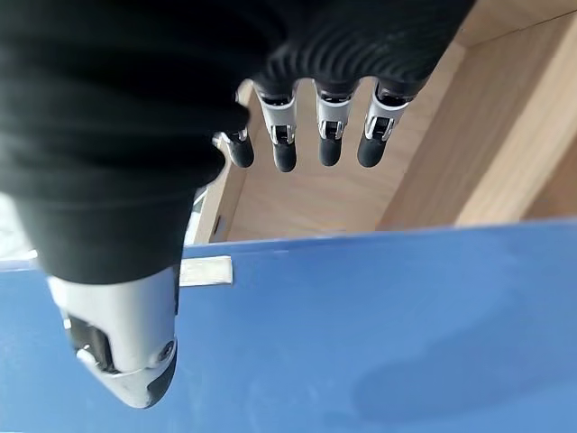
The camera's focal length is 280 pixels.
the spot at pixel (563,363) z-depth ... 0.104 m
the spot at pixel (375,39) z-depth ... 0.066 m
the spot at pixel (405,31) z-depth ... 0.065 m
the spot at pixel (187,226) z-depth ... 0.070 m
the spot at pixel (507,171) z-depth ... 0.389 m
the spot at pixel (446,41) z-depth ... 0.073 m
